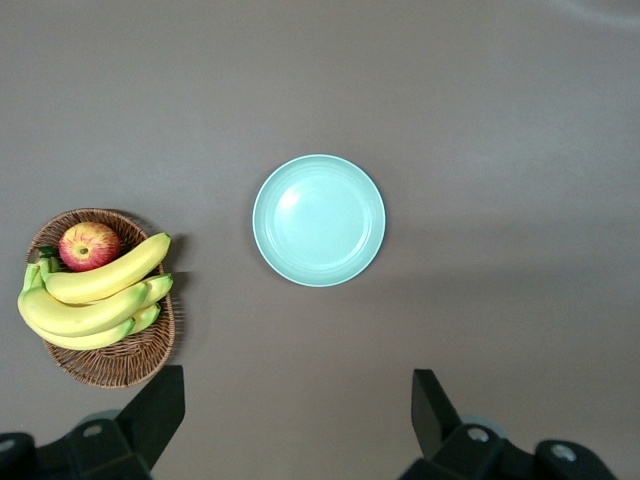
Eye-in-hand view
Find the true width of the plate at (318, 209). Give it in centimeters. 19.7
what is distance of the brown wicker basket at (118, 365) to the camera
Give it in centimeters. 61.5
